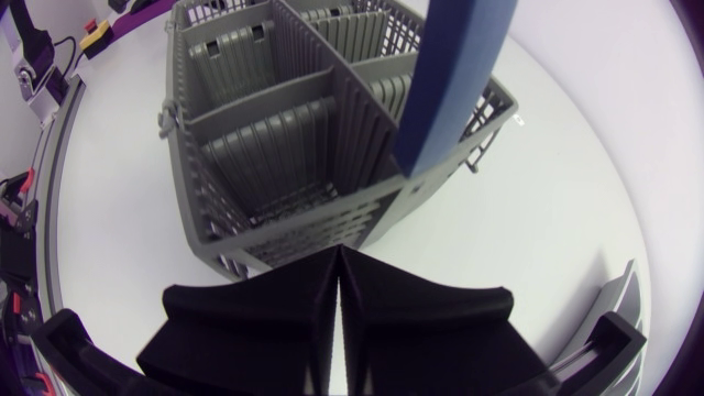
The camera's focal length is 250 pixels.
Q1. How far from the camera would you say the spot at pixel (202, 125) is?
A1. It's 9.5 cm away.

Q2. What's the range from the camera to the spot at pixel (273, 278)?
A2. 6.1 cm, roughly.

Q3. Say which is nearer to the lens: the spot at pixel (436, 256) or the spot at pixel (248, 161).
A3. The spot at pixel (248, 161), I think.

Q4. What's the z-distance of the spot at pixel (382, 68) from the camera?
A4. It's roughly 11.9 cm from the lens.

